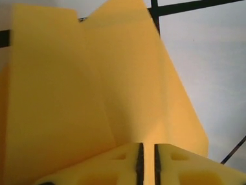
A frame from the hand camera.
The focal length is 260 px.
Q1. Is the paper plane at [102, 93] left or right of the gripper, and by how much?
A1. It's 1.6 cm to the left.

Q2. What vertical jog, in the tool frame, puts the fingertips in line with the paper plane at [102, 93]?
A2. 2.5 cm up relative to the gripper axis.

